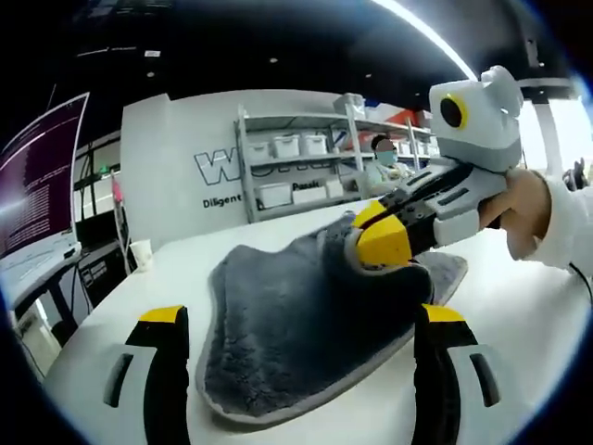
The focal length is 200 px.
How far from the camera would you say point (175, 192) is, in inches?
It's about 86 in away.
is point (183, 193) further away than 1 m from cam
Yes
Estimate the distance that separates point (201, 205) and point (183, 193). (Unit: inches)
It comes to 12 in.
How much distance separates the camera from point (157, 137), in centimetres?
Close to 193 cm.
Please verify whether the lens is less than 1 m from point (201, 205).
No
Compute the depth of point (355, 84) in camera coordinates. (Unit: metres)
Somewhere near 2.83 m.
